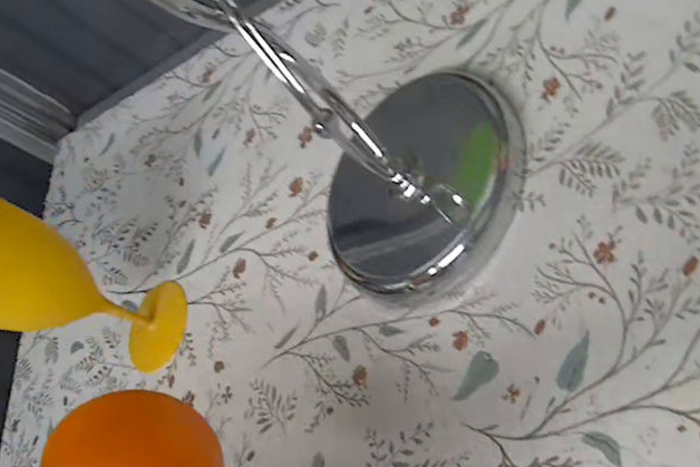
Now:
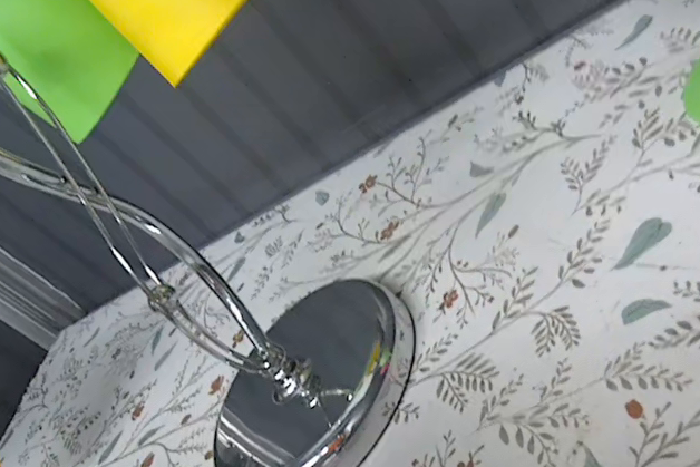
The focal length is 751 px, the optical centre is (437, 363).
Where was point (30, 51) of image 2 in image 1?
out of view
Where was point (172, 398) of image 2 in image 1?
[245, 203]
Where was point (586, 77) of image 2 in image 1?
out of view
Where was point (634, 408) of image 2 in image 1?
out of view
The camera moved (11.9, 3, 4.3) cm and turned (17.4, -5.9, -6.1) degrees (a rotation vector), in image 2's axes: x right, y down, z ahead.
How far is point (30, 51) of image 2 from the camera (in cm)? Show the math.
Same point in image 1: out of view, so can't triangulate
Estimated depth ≈ 36.9 cm
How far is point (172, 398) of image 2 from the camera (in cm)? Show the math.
Same point in image 1: (245, 203)
Lens distortion: small, but non-square pixels can throw off triangulation
Estimated depth ≈ 58.4 cm
